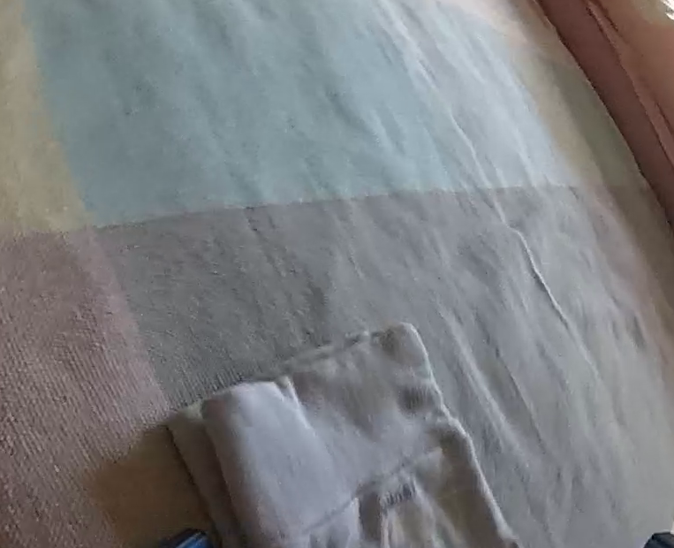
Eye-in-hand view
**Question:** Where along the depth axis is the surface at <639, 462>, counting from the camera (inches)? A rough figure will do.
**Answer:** It's roughly 14 in from the lens.

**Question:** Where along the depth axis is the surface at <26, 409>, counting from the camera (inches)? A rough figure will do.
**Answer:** It's roughly 5 in from the lens.

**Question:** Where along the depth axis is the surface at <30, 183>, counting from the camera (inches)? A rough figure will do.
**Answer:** It's roughly 6 in from the lens.

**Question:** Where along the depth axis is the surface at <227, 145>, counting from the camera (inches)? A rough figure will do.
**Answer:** It's roughly 9 in from the lens.

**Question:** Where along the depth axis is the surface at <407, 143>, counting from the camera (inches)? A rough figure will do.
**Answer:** It's roughly 13 in from the lens.

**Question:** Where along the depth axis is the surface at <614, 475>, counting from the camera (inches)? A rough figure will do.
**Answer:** It's roughly 13 in from the lens.

